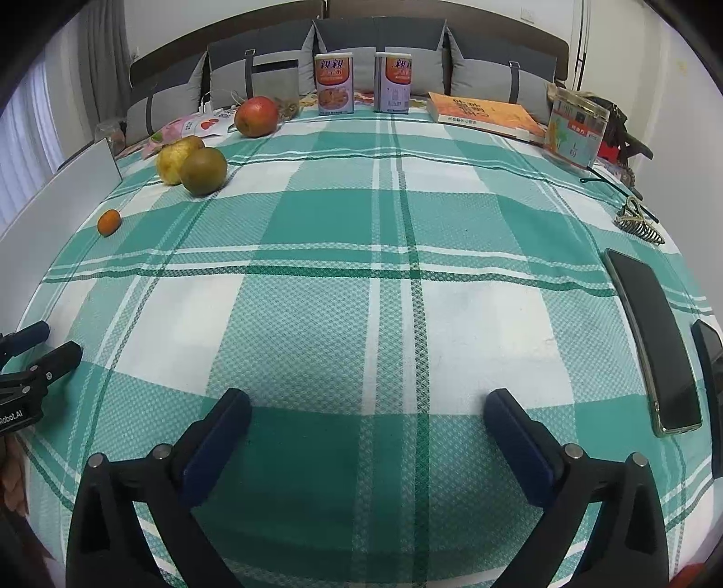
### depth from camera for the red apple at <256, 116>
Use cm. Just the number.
29.5

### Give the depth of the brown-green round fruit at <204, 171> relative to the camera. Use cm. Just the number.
19.8

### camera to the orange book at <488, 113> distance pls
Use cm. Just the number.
36.3

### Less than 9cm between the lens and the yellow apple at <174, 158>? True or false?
false

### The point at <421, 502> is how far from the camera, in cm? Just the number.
8.4

